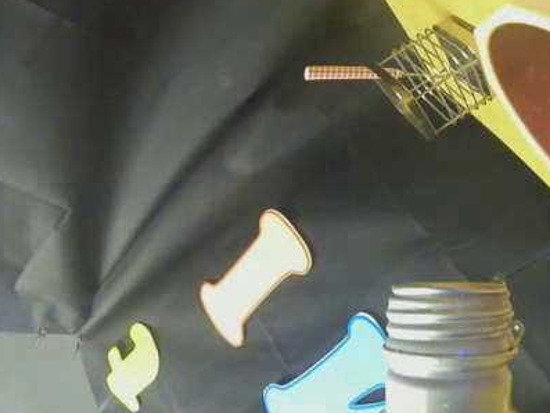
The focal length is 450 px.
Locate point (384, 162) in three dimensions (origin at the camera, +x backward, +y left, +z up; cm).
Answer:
(-76.3, -18.0, 8.7)

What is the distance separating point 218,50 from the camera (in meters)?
0.812

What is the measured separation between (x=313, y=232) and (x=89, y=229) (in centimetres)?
60.2

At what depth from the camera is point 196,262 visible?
1.015 meters

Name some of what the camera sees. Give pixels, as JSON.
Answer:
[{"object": "small wire whisk", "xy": [430, 78]}]

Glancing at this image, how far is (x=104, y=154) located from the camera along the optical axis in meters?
0.929

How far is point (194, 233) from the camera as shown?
1.041 m

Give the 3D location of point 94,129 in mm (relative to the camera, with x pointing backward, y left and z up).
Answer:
(-875, 382, 199)

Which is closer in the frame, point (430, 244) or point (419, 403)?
point (419, 403)

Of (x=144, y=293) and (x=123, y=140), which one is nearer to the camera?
(x=123, y=140)

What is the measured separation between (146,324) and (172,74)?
0.669 metres

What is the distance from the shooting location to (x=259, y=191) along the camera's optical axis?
0.944 metres

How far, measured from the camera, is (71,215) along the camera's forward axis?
1.024 metres

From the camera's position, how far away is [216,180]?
101.2cm

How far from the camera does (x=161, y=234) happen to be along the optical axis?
109.3 centimetres

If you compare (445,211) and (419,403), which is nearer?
(419,403)

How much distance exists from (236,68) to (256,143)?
0.196 meters

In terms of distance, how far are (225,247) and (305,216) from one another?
0.216 metres
